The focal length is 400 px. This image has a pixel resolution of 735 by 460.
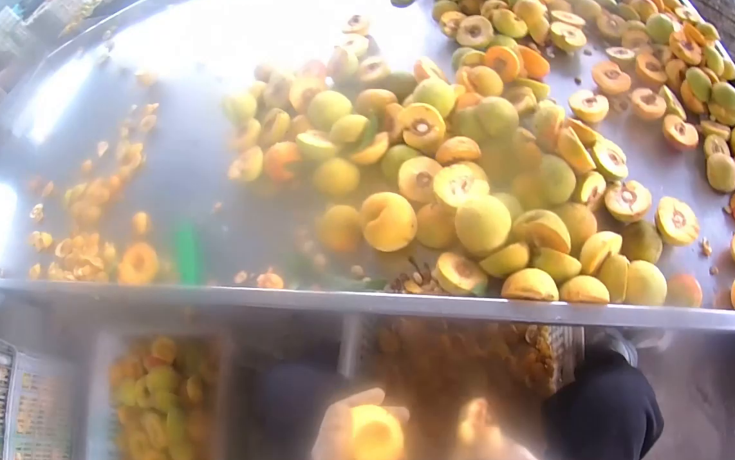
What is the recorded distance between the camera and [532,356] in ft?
2.007

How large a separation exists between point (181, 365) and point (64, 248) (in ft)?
1.171

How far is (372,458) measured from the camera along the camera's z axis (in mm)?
317

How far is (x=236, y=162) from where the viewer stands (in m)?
0.566

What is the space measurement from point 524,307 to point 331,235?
0.245 meters

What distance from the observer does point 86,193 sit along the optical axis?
0.688 m

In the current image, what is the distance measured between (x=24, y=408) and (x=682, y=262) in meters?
1.477

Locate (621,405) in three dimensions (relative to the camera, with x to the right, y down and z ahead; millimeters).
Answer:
(253, 156, 300)

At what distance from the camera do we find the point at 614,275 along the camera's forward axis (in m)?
0.369

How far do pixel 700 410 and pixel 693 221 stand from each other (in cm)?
55.7

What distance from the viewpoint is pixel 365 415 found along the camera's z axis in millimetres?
342

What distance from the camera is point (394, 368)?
0.672m

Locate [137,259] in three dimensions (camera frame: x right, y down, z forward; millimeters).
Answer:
(-349, 33, 531)

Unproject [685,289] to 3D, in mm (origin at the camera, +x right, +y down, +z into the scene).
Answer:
(381, 49, 356)

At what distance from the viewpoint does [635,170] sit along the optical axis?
476 mm

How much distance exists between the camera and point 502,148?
486 millimetres
